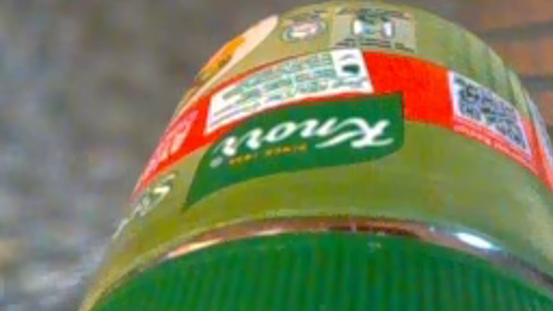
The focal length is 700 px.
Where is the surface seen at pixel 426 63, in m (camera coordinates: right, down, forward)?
(0.020, -0.012, 0.092)

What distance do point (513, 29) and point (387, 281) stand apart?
1.203ft

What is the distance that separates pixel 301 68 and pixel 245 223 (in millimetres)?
28

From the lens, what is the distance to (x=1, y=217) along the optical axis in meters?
0.391

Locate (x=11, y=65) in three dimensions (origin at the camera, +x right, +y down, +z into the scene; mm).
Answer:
(-138, -48, 384)

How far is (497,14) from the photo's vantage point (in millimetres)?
402

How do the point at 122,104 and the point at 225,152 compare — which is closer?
the point at 225,152

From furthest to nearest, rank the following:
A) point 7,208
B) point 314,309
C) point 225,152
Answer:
1. point 7,208
2. point 225,152
3. point 314,309

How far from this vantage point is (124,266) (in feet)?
0.253

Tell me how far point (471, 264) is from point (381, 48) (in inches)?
1.46

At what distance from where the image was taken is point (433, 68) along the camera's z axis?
91 millimetres

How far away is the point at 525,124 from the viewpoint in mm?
97

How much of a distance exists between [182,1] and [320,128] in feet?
1.114

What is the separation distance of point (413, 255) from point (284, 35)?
0.152ft

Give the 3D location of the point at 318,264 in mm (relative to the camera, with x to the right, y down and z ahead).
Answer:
(4, 10, 64)

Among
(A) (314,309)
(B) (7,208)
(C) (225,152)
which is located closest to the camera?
(A) (314,309)

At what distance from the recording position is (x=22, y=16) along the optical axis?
1.257ft

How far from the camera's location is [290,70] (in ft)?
0.299

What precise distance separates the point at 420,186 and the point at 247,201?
0.018m

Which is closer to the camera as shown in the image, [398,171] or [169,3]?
[398,171]

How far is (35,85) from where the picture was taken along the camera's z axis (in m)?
0.389

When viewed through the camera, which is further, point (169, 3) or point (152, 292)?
point (169, 3)

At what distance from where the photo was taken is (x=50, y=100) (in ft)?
1.284
